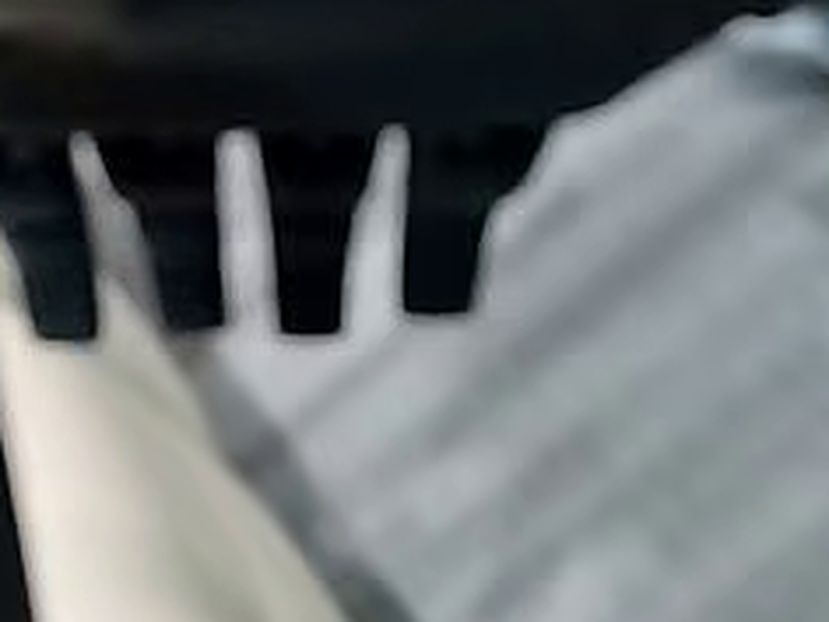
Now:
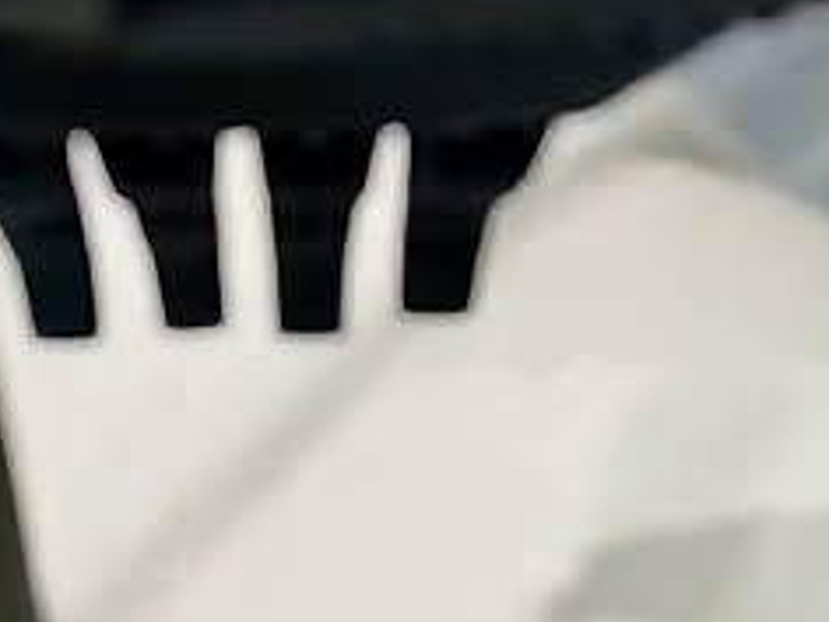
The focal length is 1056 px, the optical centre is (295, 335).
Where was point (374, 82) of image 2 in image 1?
on the gripper
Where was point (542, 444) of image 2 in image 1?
out of view
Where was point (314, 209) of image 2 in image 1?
on the gripper
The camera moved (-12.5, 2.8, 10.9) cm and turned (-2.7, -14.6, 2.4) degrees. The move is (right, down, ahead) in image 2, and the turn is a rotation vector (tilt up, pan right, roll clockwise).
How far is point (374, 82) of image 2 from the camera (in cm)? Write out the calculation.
Same point in image 1: it moves with the camera, so can't triangulate
Depth ≈ 7.1 cm
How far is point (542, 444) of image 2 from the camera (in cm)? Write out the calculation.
Same point in image 1: out of view, so can't triangulate
Depth ≈ 26.2 cm
